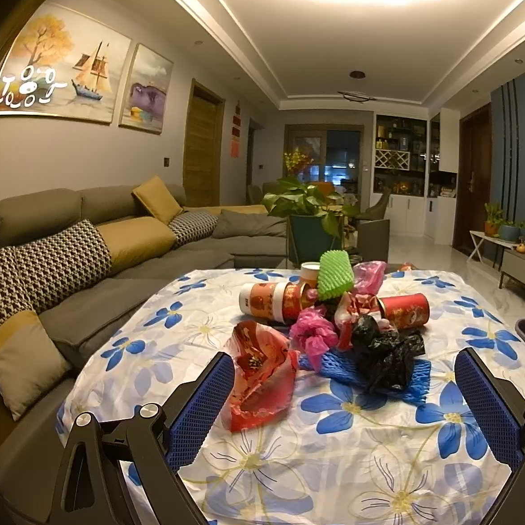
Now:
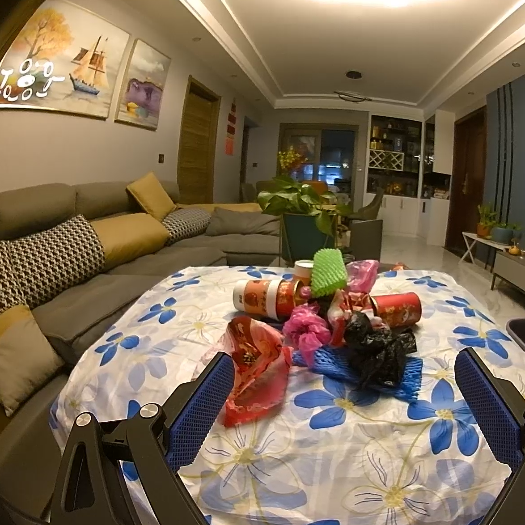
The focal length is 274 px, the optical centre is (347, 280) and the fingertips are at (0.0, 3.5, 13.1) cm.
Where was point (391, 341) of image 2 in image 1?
[399, 344]
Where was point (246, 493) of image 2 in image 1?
[251, 498]
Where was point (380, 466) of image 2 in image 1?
[387, 471]
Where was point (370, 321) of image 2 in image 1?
[377, 324]
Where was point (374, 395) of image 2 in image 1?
[382, 399]
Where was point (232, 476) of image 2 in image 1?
[238, 481]
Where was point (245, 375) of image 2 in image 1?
[251, 380]
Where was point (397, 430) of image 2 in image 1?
[405, 434]
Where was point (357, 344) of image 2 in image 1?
[364, 348]
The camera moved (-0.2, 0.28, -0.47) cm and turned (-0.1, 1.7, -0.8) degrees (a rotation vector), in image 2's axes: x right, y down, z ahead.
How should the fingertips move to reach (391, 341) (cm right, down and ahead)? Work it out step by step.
Same point in image 1: (399, 344)
Lens distortion: small
With the camera's turn undone = (399, 344) rotated by (0.1, -1.7, 0.8) degrees = (390, 344)
Parallax in y = 344 − 341 = 3 px, too small to triangulate
Estimated depth ≈ 32.6 cm
Right of the camera ≈ 5.5 cm
Down from the camera ≈ 7.6 cm
Offset = (right, down, depth) − fingertips = (5.5, 7.6, 32.6) − (0.0, 3.5, 13.1) = (5.5, 4.1, 19.5) cm
If I closed now, would that point be between the fingertips? no
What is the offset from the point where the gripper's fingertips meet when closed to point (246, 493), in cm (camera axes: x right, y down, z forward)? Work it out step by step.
Same point in image 1: (251, 498)
Lens distortion: too large to triangulate
Estimated depth ≈ 17.7 cm
Right of the camera ≈ -9.1 cm
Down from the camera ≈ 19.1 cm
Offset = (right, down, depth) − fingertips = (-9.1, 19.1, 17.7) − (0.0, 3.5, 13.1) = (-9.1, 15.6, 4.6) cm
If I closed now, would that point be between the fingertips? no
